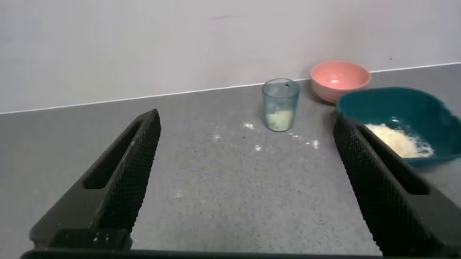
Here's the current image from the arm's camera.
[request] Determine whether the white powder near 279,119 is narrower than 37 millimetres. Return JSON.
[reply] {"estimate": false}
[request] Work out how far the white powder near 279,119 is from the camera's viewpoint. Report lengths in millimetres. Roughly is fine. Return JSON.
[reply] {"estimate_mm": 550}
